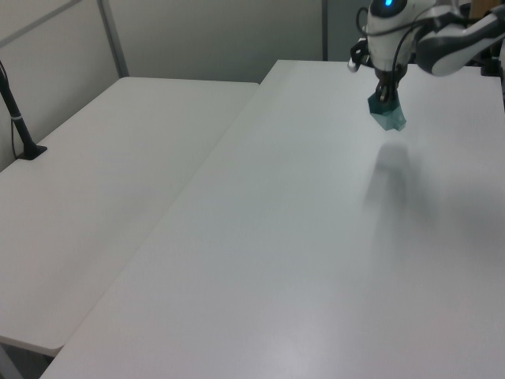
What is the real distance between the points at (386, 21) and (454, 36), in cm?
12.8
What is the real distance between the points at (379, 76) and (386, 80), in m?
0.020
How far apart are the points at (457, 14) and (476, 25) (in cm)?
6.1
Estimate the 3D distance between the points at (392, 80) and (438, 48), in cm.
21.9
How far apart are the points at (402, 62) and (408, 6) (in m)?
0.157
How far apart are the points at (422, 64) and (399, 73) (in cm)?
15.9
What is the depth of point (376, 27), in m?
0.950
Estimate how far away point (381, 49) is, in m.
1.011
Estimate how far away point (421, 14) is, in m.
0.939
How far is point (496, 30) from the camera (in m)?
0.863
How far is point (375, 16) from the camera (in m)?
0.936
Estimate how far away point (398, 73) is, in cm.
109.3
